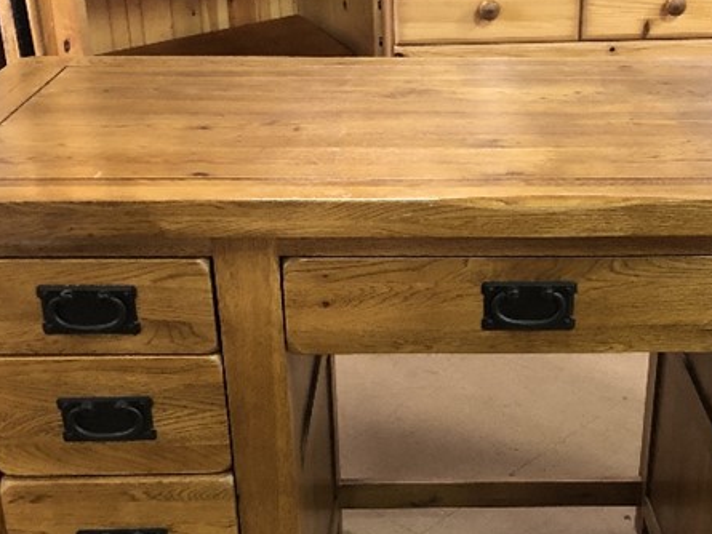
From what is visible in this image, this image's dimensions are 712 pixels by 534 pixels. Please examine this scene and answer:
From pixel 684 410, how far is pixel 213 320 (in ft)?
2.86

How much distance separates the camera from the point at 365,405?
2.64 metres

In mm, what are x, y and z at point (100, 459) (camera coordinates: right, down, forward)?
(-314, 239, 1418)

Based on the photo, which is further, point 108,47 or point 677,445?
point 108,47

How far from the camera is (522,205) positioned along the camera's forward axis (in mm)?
1232

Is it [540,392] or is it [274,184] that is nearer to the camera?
[274,184]

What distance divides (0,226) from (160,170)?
0.63ft

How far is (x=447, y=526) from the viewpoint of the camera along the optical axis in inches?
86.5

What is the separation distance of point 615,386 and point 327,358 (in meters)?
0.93

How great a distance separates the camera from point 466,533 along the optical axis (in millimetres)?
2172

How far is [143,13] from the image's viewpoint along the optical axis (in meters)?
2.93

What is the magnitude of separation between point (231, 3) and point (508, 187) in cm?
200

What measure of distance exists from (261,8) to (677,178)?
2055mm

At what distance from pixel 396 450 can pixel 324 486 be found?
1.82ft

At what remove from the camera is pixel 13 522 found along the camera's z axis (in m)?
1.45

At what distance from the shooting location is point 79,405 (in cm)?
138

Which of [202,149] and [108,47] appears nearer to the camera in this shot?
[202,149]

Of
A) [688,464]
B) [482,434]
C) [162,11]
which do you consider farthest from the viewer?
[162,11]

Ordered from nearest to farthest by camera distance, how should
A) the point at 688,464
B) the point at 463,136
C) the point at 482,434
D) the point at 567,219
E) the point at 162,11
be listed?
the point at 567,219 < the point at 463,136 < the point at 688,464 < the point at 482,434 < the point at 162,11

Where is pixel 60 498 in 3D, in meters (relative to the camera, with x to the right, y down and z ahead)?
(-0.37, 0.29, 1.44)

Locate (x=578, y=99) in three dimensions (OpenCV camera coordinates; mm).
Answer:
(324, -243, 1639)

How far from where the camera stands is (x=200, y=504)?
1.44m

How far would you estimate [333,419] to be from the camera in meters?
2.10
